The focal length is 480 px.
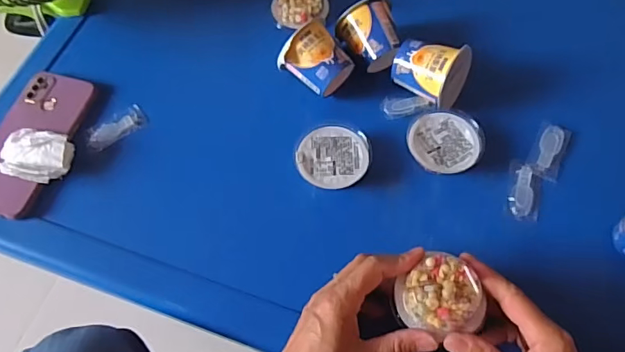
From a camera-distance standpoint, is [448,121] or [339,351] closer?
[339,351]

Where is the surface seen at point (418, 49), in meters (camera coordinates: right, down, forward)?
(0.109, -0.130, 0.490)

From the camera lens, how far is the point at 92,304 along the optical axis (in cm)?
96.8

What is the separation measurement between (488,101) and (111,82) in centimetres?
45.2

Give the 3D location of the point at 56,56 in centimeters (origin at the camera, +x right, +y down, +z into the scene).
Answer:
(-30.2, -14.1, 56.6)

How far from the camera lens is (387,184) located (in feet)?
1.569

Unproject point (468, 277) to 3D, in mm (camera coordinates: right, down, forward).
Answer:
(118, 77, 362)

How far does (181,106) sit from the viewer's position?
1.719 feet

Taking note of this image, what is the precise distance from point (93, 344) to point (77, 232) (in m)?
0.143

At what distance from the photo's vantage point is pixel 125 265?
0.477 meters

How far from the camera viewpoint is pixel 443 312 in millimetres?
352

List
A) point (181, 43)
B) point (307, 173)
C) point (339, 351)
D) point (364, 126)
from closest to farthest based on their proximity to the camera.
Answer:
point (339, 351)
point (307, 173)
point (364, 126)
point (181, 43)

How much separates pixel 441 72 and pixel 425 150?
3.09 inches

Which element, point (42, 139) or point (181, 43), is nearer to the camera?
point (42, 139)

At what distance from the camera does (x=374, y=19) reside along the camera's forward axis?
500 mm

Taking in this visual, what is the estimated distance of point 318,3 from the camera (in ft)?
1.851

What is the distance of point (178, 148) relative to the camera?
1.678 ft

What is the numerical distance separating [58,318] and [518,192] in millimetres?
882

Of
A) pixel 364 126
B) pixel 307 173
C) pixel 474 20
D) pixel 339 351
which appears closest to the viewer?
pixel 339 351

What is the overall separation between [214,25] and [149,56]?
0.280 feet

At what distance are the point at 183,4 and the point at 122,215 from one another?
0.883ft

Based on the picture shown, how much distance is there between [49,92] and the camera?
1.722 ft

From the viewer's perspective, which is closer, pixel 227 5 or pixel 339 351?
pixel 339 351
